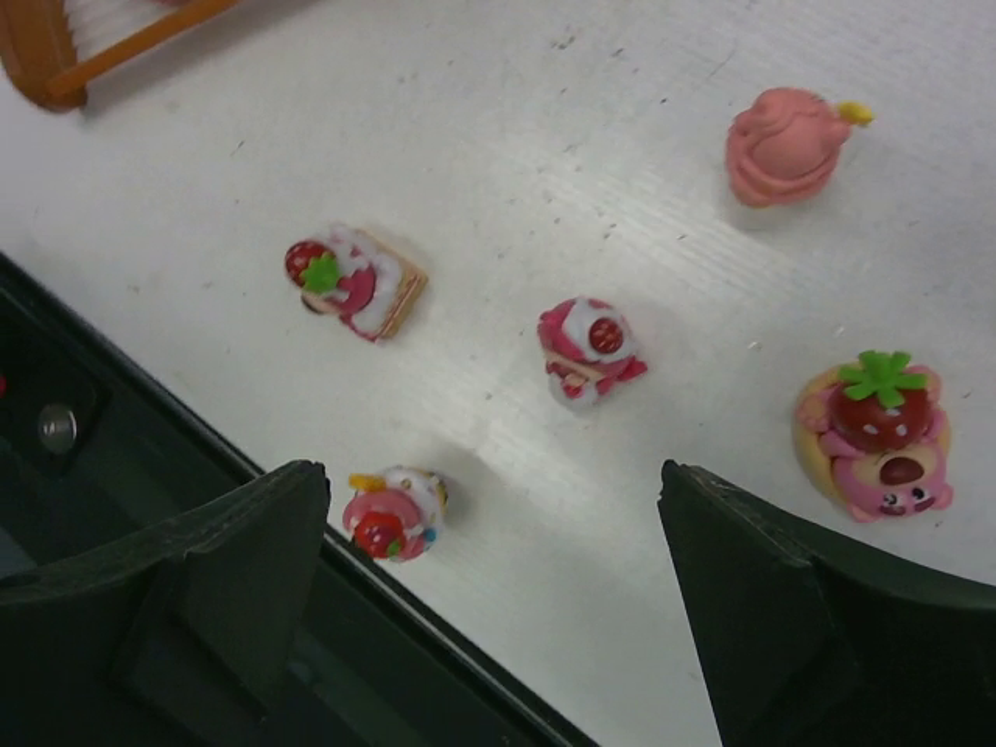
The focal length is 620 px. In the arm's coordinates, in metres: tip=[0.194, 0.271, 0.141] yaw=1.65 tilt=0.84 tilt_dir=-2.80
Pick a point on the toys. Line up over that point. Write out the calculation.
Toys: at (589, 350)
Spot straight below the gripper: (563, 397)
Error right in the picture ≈ 0.015 m
Error up in the picture ≈ 0.021 m
Picture right, in the arm's axes = (cos(yaw), sin(yaw)) = (cos(1.65), sin(1.65)) = (-0.079, 0.997)
Picture up, in the arm's axes = (-sin(yaw), cos(yaw)) = (-0.997, -0.079)
Move = error right · picture right + error up · picture up = 0.015 · (-0.079, 0.997) + 0.021 · (-0.997, -0.079) = (-0.022, 0.013) m
Goal = tip + move = (0.194, 0.271) + (-0.022, 0.013) = (0.172, 0.284) m
Distance to move = √((-0.022)² + 0.013²) = 0.026 m
Already lined up (within 0.02 m)? 0.026 ≥ 0.02, so no
